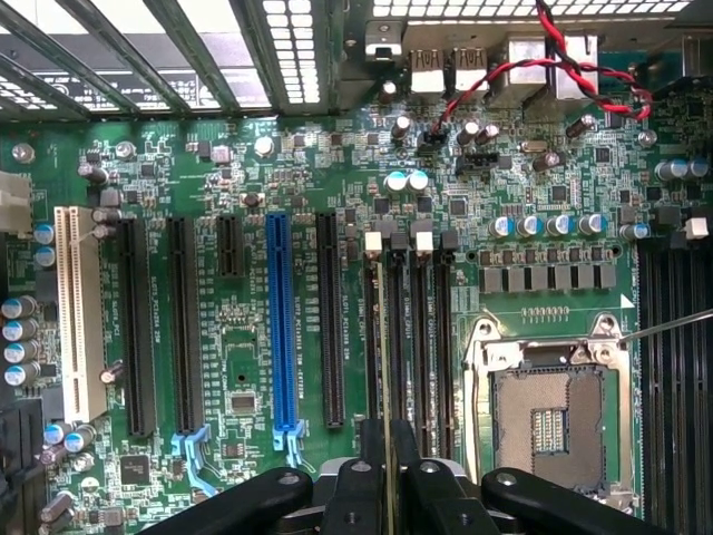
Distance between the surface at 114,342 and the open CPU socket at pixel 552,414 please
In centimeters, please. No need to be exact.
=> 19 cm or so.
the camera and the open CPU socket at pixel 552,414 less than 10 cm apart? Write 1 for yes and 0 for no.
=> 0
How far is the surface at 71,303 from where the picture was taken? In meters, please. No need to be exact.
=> Roughly 0.17 m.
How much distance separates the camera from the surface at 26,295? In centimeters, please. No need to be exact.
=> That's 18 cm.
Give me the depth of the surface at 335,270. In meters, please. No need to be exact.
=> 0.19 m or so.
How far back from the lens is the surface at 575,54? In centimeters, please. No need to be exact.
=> About 16 cm from the camera.
